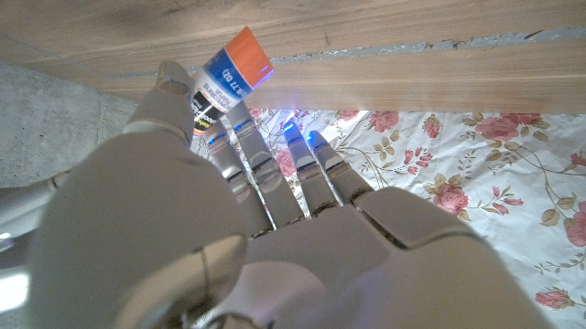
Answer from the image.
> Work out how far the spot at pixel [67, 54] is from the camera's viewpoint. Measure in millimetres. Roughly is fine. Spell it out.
three hundred ninety-four millimetres
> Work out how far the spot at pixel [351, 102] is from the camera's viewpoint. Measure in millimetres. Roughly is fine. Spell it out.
four hundred fifty-seven millimetres
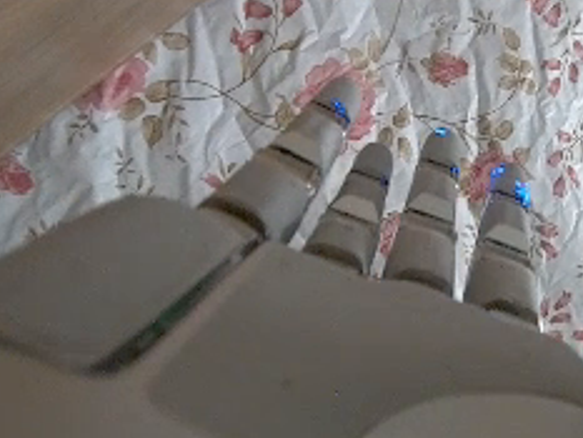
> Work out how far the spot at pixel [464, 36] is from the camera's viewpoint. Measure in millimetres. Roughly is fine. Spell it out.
five hundred forty-four millimetres
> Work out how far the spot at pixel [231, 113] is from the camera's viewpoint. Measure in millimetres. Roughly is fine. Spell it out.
five hundred fifty-two millimetres
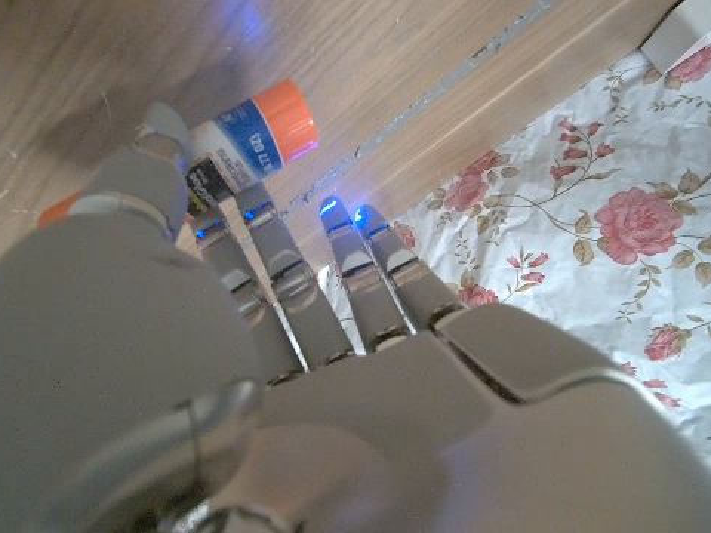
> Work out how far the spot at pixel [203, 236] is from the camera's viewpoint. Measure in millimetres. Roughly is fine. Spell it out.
one hundred twenty-seven millimetres
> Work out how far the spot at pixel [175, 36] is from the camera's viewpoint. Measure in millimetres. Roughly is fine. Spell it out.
one hundred twenty-five millimetres
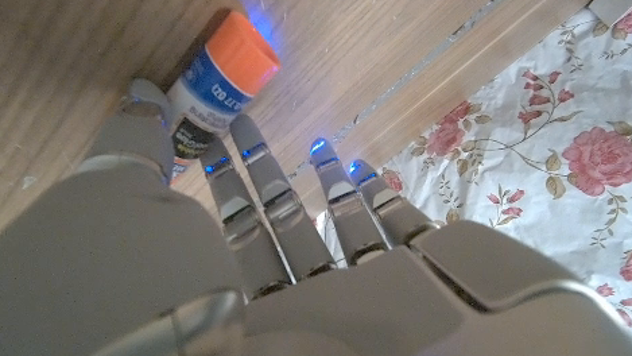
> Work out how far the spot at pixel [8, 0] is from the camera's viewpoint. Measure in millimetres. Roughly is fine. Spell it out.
eighty-four millimetres
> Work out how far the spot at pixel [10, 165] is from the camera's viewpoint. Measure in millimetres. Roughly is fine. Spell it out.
one hundred twenty-two millimetres
